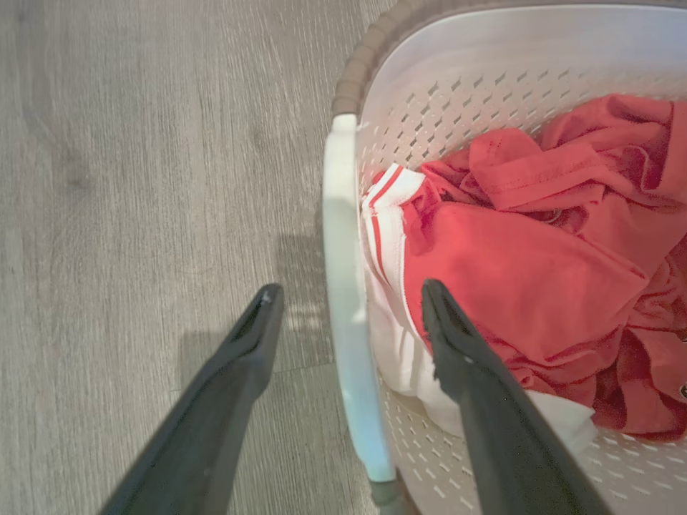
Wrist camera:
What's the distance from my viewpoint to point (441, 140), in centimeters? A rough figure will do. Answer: 21 centimetres.
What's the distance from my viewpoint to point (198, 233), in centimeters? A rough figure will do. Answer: 27 centimetres.
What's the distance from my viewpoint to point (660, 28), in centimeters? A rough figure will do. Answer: 15 centimetres.
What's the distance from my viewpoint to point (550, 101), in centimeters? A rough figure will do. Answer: 20 centimetres.
